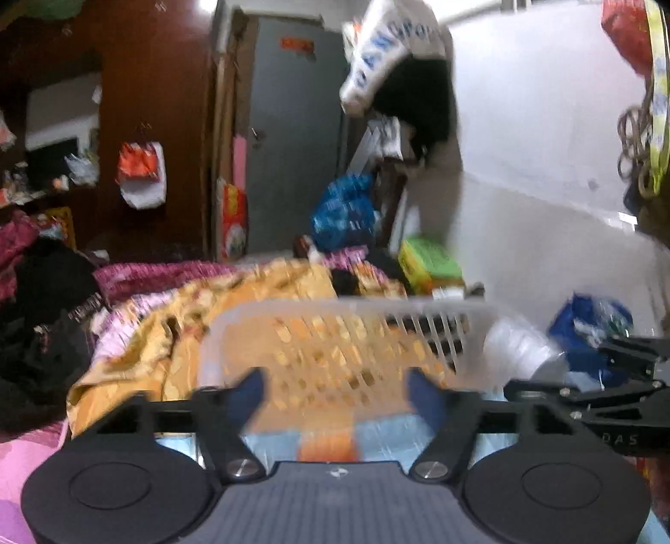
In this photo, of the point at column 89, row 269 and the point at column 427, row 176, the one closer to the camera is the point at column 89, row 269.
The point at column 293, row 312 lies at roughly twenty-five centimetres from the camera.
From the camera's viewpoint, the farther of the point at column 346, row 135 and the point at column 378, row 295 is the point at column 346, row 135.
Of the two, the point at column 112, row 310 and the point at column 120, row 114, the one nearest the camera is the point at column 112, row 310.
